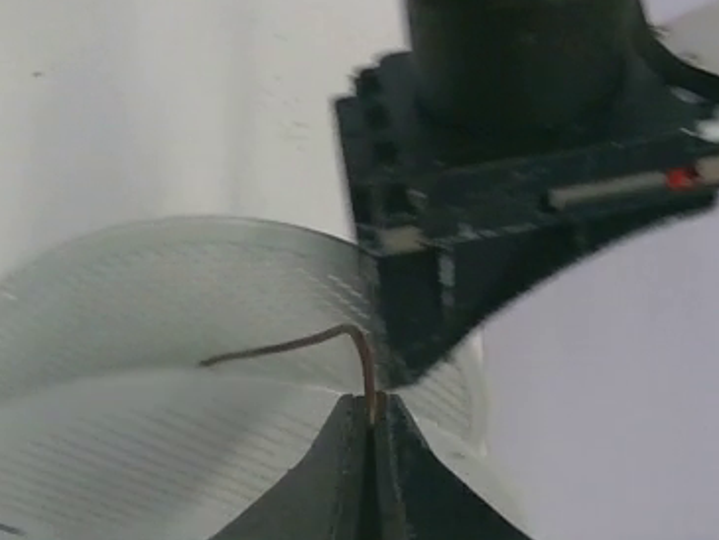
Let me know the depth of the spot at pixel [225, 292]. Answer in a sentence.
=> The picture puts the spot at pixel [225, 292] at a depth of 23.1 cm.
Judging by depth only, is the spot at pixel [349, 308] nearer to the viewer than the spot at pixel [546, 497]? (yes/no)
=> yes
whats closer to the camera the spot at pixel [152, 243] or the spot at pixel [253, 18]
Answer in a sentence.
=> Checking the spot at pixel [152, 243] against the spot at pixel [253, 18], the one with less depth is the spot at pixel [152, 243].
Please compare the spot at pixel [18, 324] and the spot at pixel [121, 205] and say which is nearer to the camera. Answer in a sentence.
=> The spot at pixel [18, 324] and the spot at pixel [121, 205] differ in depth, and the closer of them is the spot at pixel [18, 324].
